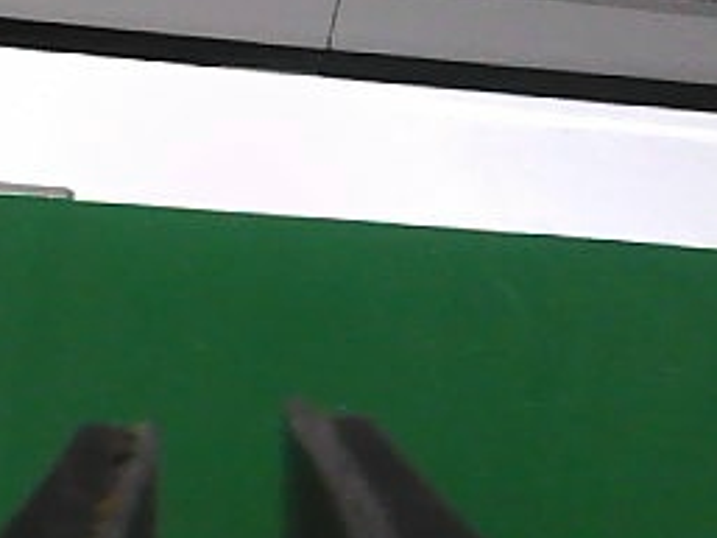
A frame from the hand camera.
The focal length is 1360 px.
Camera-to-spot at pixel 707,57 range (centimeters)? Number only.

62.2

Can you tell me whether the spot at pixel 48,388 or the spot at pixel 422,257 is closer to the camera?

spot at pixel 48,388

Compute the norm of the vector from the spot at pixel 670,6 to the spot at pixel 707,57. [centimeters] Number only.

3.7

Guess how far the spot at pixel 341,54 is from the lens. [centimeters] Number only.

60.9

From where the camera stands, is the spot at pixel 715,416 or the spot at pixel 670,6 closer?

spot at pixel 715,416

